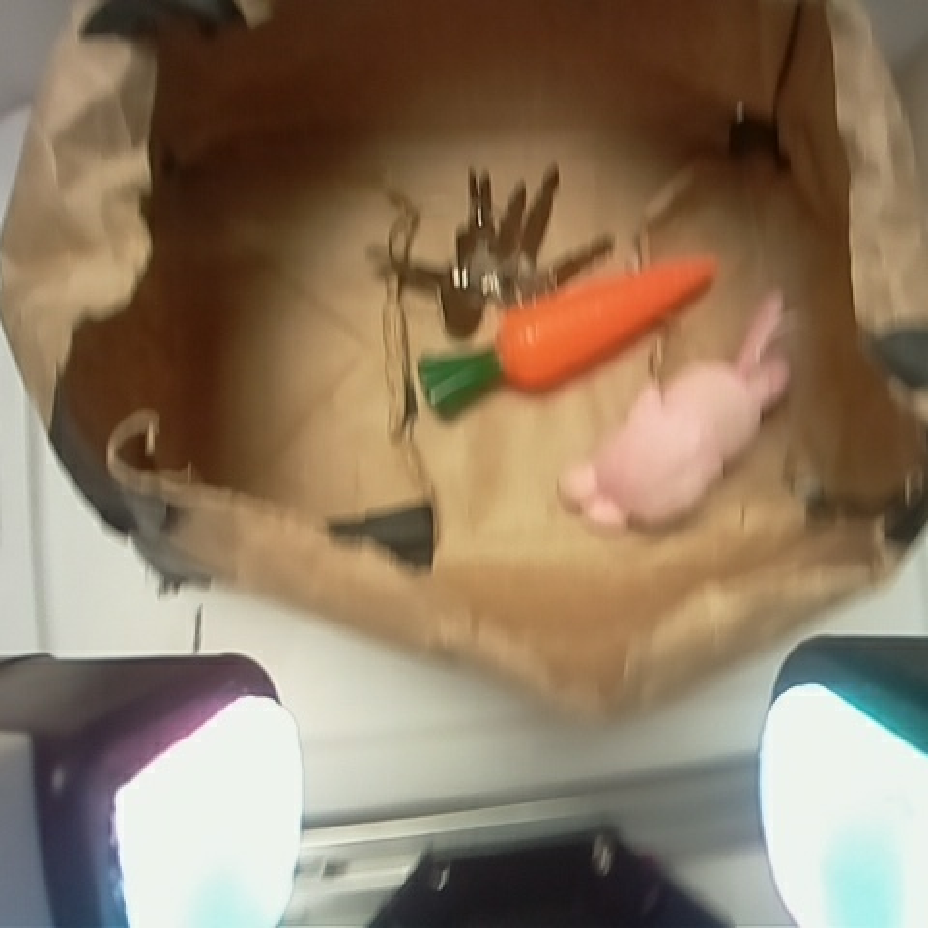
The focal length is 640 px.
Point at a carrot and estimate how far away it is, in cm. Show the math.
Pixel: (551, 339)
Edge pixels: (426, 392), (714, 273)
Span in pixels = √((714 − 426)² + (392 − 273)²) = 312 px
Actual span ≈ 12.9 cm
Depth = focal length × actual span ÷ span in pixels = 640 × 12.9 ÷ 312 = 26.5 cm
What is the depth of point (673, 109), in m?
0.265
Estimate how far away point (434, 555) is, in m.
0.248
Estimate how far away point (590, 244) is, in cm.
26.5
